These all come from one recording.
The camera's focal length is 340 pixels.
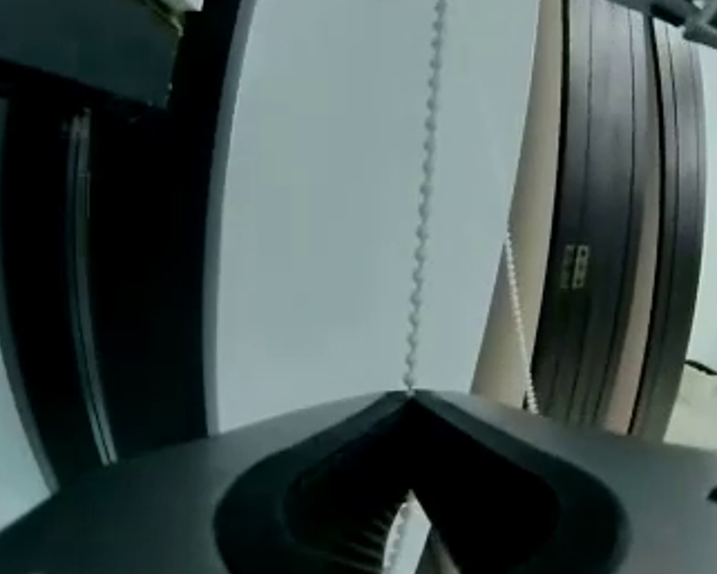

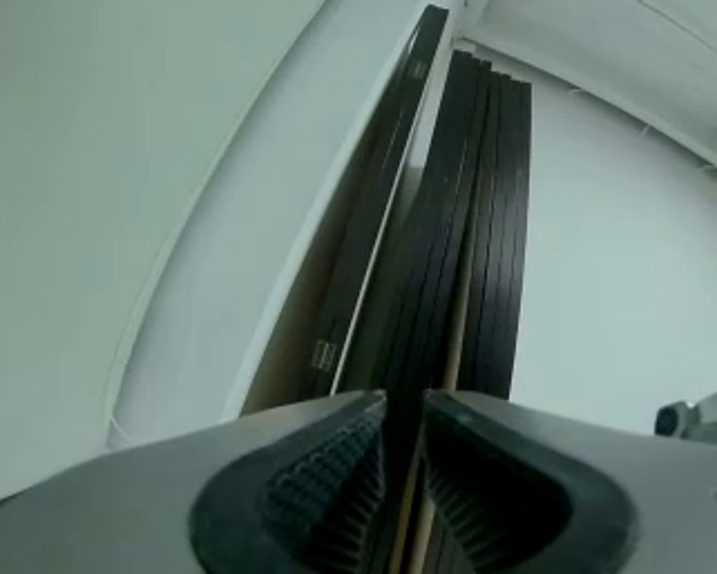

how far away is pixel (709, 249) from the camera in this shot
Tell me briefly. Pixel (709, 249) has a depth from the camera of 157 cm.
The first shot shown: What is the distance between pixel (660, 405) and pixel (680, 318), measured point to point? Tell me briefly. Pixel (660, 405) and pixel (680, 318) are 18 cm apart.
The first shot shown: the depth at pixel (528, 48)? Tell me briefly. The camera is separated from pixel (528, 48) by 23 cm.
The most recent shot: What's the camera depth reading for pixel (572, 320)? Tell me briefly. Pixel (572, 320) lies at roughly 159 cm from the camera.
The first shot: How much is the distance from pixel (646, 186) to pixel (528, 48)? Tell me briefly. A straight line from pixel (646, 186) to pixel (528, 48) would be 39 cm long.
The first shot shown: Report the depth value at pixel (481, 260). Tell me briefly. Pixel (481, 260) is at a depth of 29 cm.
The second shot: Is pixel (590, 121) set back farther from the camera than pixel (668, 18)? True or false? True.
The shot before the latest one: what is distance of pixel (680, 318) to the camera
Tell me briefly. Seen from the camera, pixel (680, 318) lies at a depth of 49 cm.
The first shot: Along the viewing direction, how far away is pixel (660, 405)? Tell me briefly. The distance from the camera to pixel (660, 405) is 52 cm.
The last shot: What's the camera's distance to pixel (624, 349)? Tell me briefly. The distance between the lens and pixel (624, 349) is 157 cm.
